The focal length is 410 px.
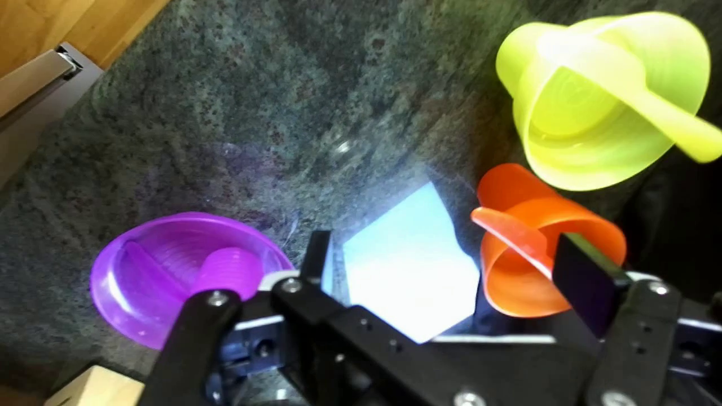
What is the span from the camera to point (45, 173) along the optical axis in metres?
0.37

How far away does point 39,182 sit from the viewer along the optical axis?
0.38 metres

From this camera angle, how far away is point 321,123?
0.38 metres

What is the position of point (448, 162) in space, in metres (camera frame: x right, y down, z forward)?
(0.086, -0.044, 0.427)

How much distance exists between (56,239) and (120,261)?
0.10 metres

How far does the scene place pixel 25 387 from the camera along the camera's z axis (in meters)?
0.54

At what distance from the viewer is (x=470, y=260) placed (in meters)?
0.52

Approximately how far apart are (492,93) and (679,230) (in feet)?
1.00

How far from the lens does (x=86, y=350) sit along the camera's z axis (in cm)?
51.3

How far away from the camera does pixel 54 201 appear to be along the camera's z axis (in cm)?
39.0

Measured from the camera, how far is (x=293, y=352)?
0.385 ft

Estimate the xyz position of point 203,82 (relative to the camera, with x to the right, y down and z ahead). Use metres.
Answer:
(-0.135, -0.103, 0.347)

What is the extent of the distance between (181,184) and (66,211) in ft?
0.37

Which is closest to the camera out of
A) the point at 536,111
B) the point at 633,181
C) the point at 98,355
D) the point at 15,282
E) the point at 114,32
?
the point at 536,111

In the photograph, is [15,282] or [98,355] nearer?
[15,282]

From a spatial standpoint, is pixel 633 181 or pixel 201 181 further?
pixel 633 181

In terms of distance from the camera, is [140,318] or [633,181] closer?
[140,318]

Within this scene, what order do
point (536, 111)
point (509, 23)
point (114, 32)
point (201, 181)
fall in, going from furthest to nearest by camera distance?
1. point (114, 32)
2. point (201, 181)
3. point (509, 23)
4. point (536, 111)

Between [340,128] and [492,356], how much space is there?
1.046 ft

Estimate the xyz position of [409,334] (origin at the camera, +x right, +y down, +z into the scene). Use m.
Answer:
(0.065, 0.184, 0.589)

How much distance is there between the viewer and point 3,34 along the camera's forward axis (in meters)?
1.13

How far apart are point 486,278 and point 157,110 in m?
0.32

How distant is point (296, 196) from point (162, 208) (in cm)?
13.2
